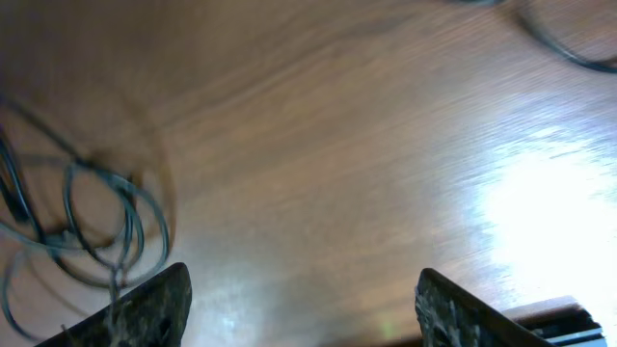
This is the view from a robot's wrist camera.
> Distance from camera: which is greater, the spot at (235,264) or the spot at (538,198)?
spot at (235,264)
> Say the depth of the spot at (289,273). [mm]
334
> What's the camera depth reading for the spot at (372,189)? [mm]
288
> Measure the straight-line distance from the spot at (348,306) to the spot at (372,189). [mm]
139
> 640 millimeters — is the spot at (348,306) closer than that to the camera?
yep
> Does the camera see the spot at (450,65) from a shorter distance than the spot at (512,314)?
yep
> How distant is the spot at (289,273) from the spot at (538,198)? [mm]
244
